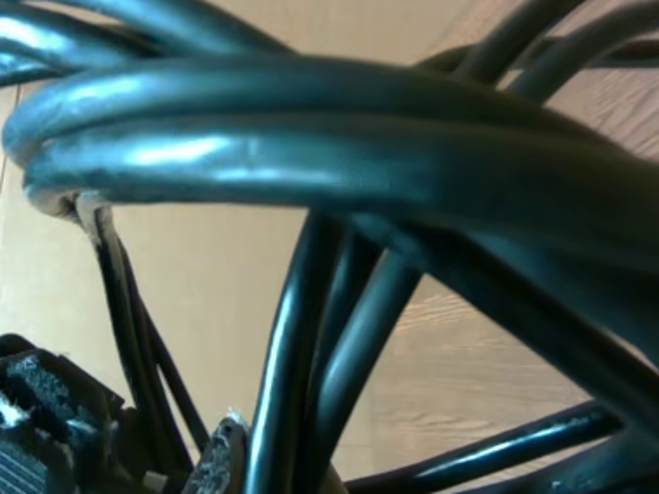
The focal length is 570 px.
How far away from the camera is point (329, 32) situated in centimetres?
82.2

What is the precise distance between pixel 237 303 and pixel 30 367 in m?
0.92

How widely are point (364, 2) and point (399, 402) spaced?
0.61 meters

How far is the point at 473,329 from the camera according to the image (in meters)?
0.73

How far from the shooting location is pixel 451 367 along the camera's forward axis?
0.77m

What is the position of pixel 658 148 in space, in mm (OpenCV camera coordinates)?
(264, -79, 476)

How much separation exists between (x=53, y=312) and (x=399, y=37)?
2.311 ft

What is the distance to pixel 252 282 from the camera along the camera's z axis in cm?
101.6

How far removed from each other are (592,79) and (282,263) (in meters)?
0.62

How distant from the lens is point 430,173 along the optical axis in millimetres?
56

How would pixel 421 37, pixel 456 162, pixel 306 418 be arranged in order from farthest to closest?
pixel 421 37 > pixel 306 418 > pixel 456 162

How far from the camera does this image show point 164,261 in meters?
0.97

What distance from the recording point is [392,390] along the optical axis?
950mm

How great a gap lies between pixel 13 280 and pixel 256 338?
1.384 ft

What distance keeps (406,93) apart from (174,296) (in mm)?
954

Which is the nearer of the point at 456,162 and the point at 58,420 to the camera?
the point at 456,162

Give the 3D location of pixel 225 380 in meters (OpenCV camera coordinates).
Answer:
(-0.181, 0.229, 0.963)

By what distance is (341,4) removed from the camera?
2.497 feet

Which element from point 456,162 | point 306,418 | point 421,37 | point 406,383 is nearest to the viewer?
point 456,162

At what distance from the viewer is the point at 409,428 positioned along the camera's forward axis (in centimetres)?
88.8

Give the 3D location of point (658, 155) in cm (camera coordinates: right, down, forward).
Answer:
(26.3, -7.4, 47.6)

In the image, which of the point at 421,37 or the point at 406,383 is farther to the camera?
the point at 406,383

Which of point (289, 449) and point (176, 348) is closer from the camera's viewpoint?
point (289, 449)
